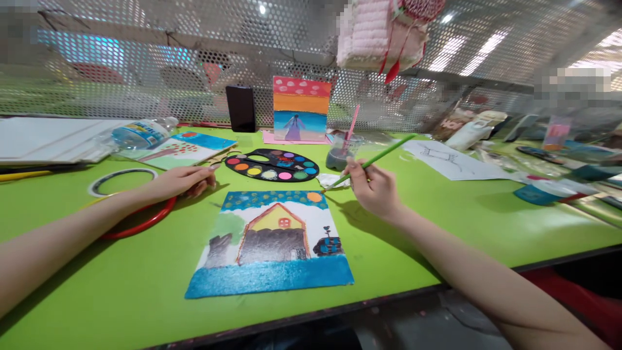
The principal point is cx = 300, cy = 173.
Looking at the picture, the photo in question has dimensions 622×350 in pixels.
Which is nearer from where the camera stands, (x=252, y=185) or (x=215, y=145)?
(x=252, y=185)

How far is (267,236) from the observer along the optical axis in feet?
0.707

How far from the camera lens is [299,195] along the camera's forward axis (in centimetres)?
29.0

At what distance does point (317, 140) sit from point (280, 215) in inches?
14.55

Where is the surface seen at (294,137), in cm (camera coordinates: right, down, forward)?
(-1.8, -15.7, 49.8)

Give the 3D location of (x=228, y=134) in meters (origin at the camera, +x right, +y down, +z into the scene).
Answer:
(-0.224, -0.162, 0.481)

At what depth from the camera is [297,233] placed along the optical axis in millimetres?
225

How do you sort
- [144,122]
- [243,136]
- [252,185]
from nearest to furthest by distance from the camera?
[252,185] < [144,122] < [243,136]

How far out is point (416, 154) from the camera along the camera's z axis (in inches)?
20.43

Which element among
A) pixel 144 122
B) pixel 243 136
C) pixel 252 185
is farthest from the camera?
pixel 243 136

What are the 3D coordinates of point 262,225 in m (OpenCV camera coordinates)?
(-0.056, 0.103, 0.228)

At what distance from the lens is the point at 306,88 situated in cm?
45.6

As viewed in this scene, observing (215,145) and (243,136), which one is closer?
(215,145)

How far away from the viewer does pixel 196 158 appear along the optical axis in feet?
1.138

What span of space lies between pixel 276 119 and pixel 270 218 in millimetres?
387

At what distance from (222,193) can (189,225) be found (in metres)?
0.079

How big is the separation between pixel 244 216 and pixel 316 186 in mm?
156

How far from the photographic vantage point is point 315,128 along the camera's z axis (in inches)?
19.80

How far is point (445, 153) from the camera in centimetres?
54.8

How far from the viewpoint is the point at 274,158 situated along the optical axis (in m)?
0.391

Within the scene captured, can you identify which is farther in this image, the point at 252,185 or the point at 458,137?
the point at 458,137

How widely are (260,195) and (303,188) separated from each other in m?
0.086

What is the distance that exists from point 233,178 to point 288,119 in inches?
11.92
